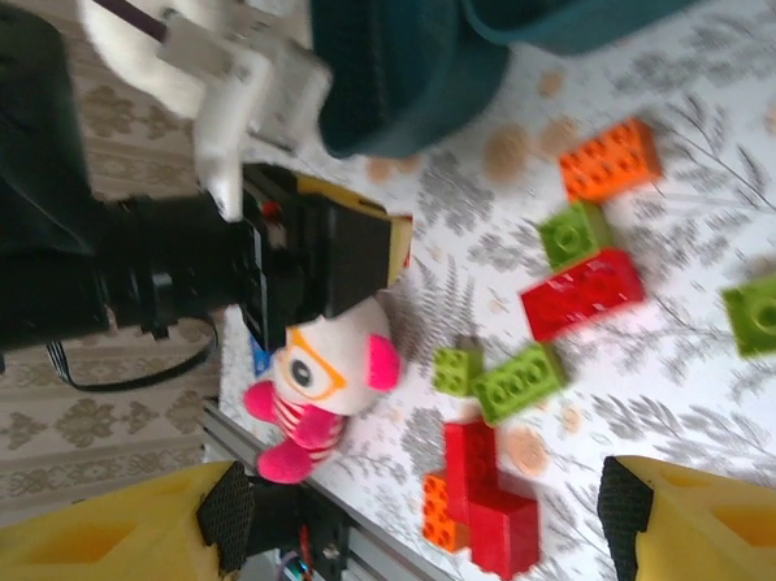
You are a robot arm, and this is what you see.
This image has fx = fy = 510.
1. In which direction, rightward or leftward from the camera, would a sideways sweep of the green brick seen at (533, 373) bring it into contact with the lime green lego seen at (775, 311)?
rightward
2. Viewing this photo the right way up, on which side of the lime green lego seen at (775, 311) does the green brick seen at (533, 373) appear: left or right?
left
